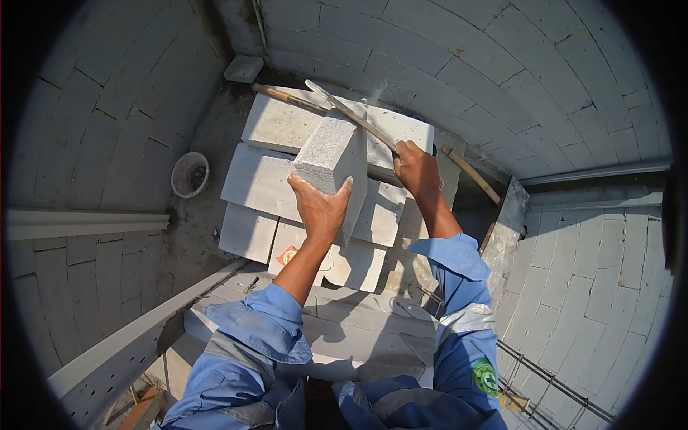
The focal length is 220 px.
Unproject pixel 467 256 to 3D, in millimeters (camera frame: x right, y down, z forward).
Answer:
(211, 62, 326)

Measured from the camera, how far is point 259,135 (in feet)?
1.914

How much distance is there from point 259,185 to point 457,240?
0.580 meters

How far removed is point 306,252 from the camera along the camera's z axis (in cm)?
36.1

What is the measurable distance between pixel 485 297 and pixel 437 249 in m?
0.125

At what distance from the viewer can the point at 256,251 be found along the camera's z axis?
73.1 cm

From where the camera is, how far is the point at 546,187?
1.151 m

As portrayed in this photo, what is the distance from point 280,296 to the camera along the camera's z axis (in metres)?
0.322

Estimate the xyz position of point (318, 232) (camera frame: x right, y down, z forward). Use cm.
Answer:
(-4.1, 2.2, 37.0)

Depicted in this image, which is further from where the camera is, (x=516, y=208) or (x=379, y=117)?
(x=516, y=208)

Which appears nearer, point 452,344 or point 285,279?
point 452,344

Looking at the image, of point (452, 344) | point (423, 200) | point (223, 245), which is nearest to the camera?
point (452, 344)

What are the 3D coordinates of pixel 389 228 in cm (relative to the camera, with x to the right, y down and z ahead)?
(15.5, 3.0, 71.6)

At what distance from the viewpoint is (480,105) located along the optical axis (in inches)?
34.06

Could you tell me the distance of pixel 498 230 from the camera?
3.928 feet

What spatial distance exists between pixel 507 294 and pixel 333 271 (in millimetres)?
1453

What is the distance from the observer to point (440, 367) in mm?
248

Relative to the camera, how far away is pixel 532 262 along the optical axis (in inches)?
44.17

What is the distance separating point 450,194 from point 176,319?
146.4 centimetres

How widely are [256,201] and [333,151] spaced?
407 millimetres

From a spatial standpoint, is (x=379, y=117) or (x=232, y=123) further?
(x=232, y=123)

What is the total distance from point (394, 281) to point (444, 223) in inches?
36.97

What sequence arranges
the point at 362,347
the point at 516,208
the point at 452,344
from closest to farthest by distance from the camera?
the point at 452,344 < the point at 362,347 < the point at 516,208
